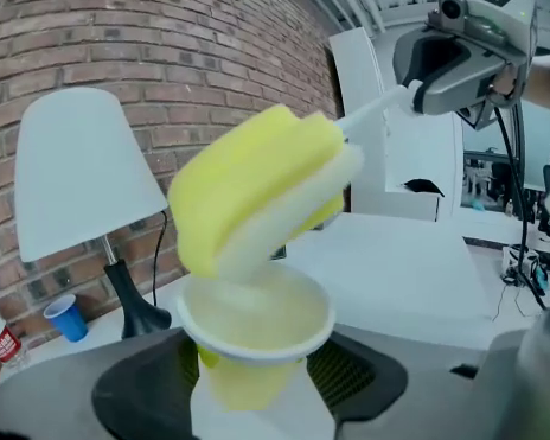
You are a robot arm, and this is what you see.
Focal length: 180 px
Question: Could you figure out which of the point at (325,159) and the point at (223,100) is farther away?
Options: the point at (223,100) | the point at (325,159)
Answer: the point at (223,100)

Question: depth of the point at (96,337)
Options: 19.2 cm | 9.3 cm | 13.3 cm
Answer: 19.2 cm

Question: Not the pixel distance, the real one: how far is the point at (403,195) from the point at (96,337)?
Options: 944.4 cm | 513.4 cm | 151.7 cm | 279.1 cm
Answer: 151.7 cm

Question: Determine the additional camera distance of the point at (403,195) over the point at (130,279).
Options: 44.0 cm | 22.5 cm | 86.1 cm
Answer: 86.1 cm

Question: Distance of the point at (363,205) from the lens?
Options: 63.3 cm | 126.0 cm | 31.8 cm | 250.7 cm
Answer: 126.0 cm

Question: Calculate the distance from the point at (130,279) to the point at (330,237).
Options: 75.9 cm | 34.9 cm | 111.9 cm | 51.4 cm
Answer: 51.4 cm

Question: what depth is the point at (330,237) at
Options: 79.3 cm | 115.0 cm | 54.7 cm
Answer: 54.7 cm

